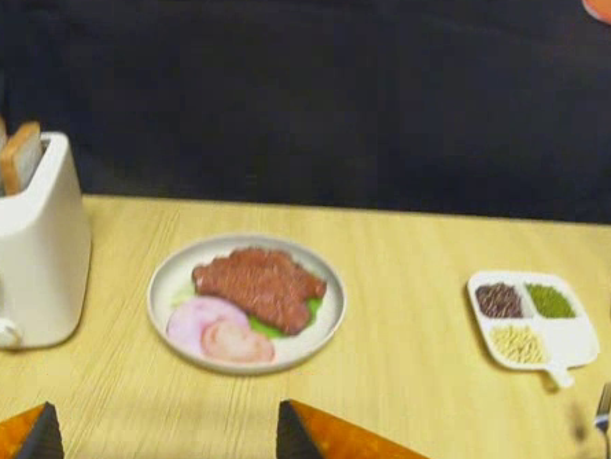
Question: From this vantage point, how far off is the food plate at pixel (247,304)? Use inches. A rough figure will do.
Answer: 17 in

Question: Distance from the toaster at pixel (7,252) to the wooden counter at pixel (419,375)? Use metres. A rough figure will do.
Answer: 0.39 m

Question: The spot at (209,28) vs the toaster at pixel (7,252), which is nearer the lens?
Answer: the toaster at pixel (7,252)

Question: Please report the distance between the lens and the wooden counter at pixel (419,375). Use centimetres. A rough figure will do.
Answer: 40 cm

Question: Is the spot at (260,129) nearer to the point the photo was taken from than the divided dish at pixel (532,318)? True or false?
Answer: false

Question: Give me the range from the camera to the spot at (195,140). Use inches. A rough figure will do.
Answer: 28 in

